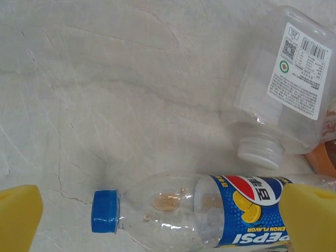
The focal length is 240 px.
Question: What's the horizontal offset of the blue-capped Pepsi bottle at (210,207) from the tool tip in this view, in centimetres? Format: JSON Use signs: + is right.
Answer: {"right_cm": 3.8}

